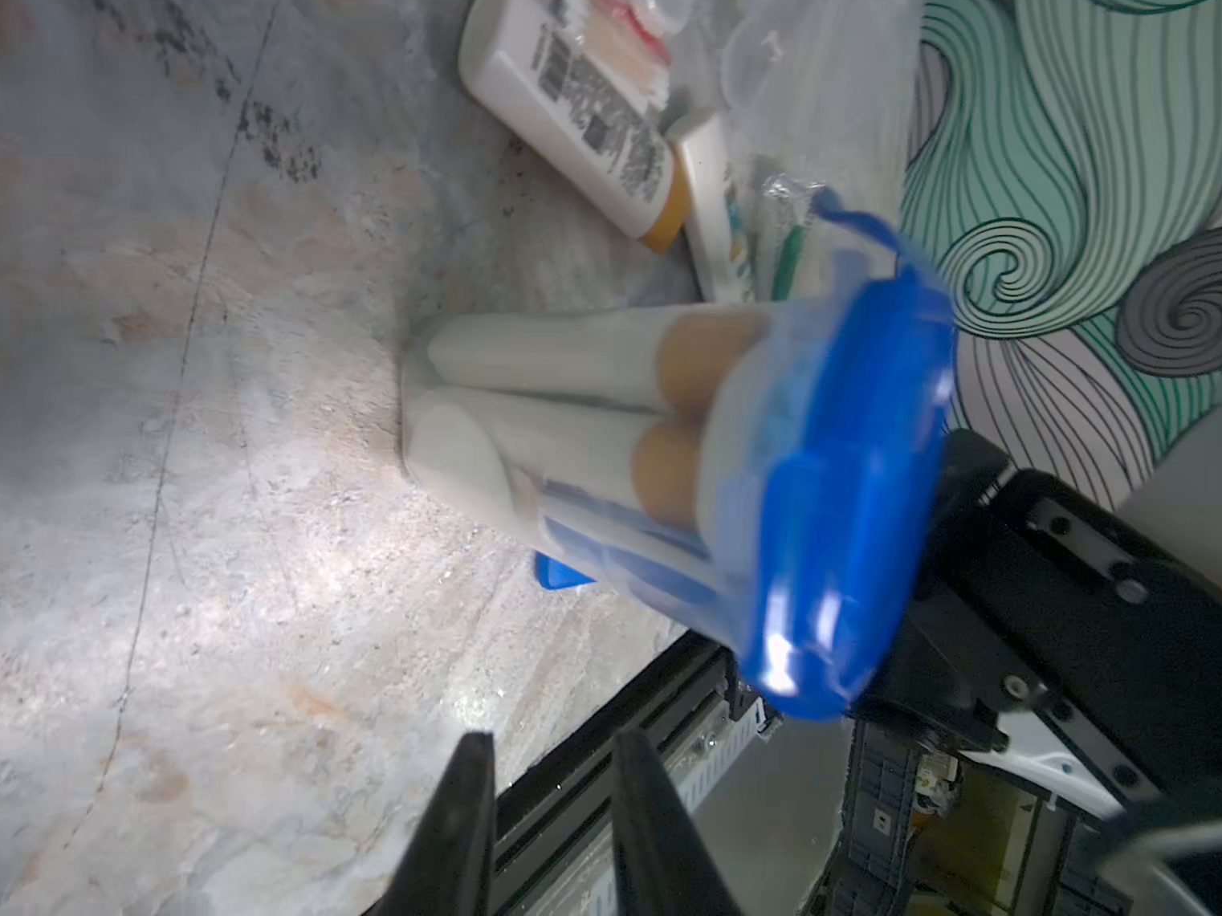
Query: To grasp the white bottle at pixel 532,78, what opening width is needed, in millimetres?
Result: It measures about 35 mm.
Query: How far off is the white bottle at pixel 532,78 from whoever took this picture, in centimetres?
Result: Roughly 17.9 cm.
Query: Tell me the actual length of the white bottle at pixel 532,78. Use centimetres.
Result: I'd say 11.5 cm.
